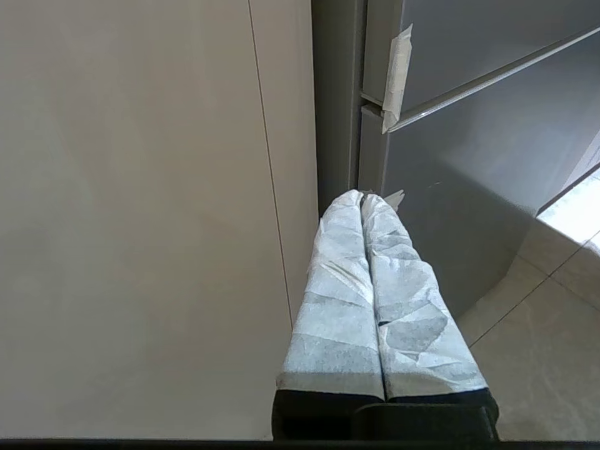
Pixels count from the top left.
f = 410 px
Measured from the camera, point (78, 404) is 22 in away.
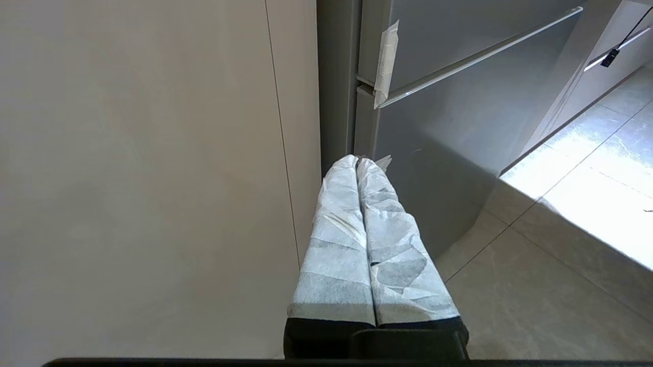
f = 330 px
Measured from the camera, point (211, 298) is 25 in away.
